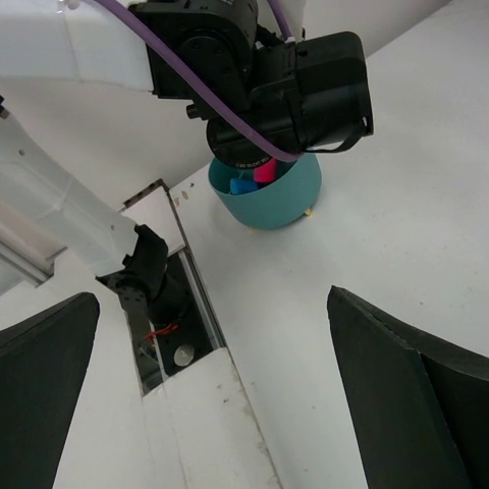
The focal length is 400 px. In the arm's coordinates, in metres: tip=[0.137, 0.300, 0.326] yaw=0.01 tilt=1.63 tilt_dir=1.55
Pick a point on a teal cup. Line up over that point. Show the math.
Teal cup: pixel (275, 206)
Where the gripper would land: (378, 486)
Error right in the picture ≈ -0.035 m
Error up in the picture ≈ 0.315 m
Picture right, in the arm's axes = (cos(yaw), sin(yaw)) = (cos(0.01), sin(0.01)) = (1.000, 0.010)
Picture up, in the arm's axes = (-sin(yaw), cos(yaw)) = (-0.010, 1.000)
Move = error right × picture right + error up × picture up = -0.035 × (1.000, 0.010) + 0.315 × (-0.010, 1.000) = (-0.038, 0.315) m
Goal = tip + move = (0.137, 0.300) + (-0.038, 0.315) = (0.099, 0.615) m
Length of the move = √((-0.038)² + 0.315²) = 0.317 m
Lined up already (within 0.02 m)? 0.317 ≥ 0.02, so no
